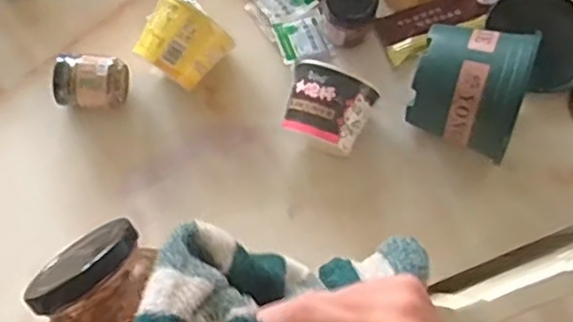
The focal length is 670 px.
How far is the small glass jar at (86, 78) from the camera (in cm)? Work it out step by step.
Endpoints: (51, 81), (129, 81)
True size ≈ 8.6 cm
Apparent size = 129 − 51 = 78 px
Depth = focal length × true size ÷ apparent size = 670 × 8.6 ÷ 78 = 73.9 cm
